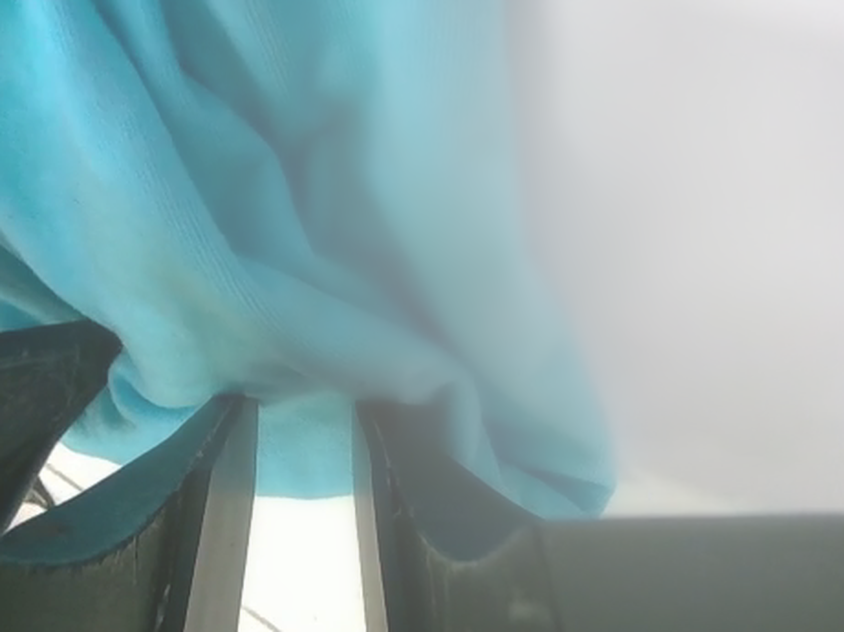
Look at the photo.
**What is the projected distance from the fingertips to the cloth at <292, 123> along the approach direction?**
1.5 centimetres

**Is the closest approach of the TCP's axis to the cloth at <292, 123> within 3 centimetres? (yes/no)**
no

